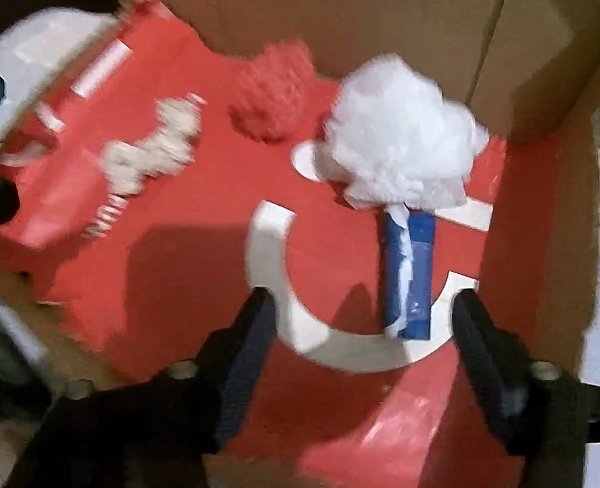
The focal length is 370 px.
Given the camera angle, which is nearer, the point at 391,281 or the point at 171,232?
the point at 391,281

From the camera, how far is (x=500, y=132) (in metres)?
0.237

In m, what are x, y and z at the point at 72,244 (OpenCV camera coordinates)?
(-0.163, 0.005, 0.232)

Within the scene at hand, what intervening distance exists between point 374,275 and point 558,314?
0.339 ft

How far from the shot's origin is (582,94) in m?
0.172

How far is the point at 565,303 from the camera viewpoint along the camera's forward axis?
13.6 centimetres

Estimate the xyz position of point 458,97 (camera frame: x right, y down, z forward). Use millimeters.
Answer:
(110, -103, 232)

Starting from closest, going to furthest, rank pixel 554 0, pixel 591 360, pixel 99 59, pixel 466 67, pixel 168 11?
pixel 554 0 → pixel 591 360 → pixel 466 67 → pixel 99 59 → pixel 168 11

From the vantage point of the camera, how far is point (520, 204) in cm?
21.1

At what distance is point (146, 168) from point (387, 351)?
184 mm

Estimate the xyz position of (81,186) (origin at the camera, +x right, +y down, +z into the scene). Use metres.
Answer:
(-0.168, -0.038, 0.248)

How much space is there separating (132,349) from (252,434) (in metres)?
0.082

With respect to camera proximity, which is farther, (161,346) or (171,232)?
(171,232)

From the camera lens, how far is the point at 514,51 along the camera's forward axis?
17.9 cm

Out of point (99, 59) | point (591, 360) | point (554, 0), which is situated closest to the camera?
point (554, 0)

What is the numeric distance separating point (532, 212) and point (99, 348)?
0.895 feet

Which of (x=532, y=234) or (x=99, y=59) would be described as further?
(x=99, y=59)

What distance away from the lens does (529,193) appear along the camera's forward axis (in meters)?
0.211

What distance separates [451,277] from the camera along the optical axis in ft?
0.673

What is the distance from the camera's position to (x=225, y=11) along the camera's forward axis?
0.854 ft

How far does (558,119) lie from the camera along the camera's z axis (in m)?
0.201

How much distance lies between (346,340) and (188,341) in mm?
87

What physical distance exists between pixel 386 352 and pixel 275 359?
0.059m
